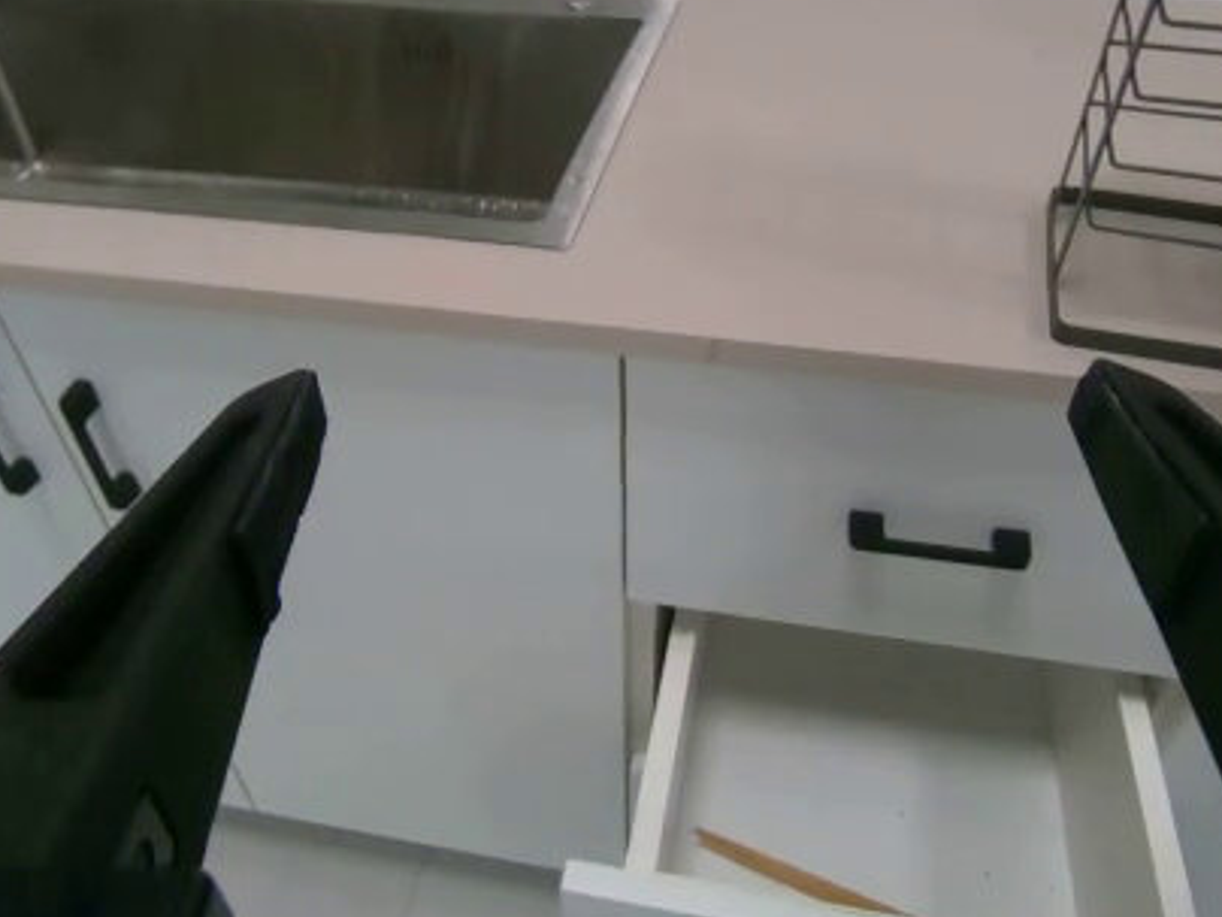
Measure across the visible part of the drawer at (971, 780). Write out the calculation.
True size: about 32.0 cm
Opposite edges: (642, 780), (1163, 780)
Size in the image = 1163 - 642 = 521 px
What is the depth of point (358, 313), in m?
0.511
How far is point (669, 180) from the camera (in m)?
0.606
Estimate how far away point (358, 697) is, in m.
0.786
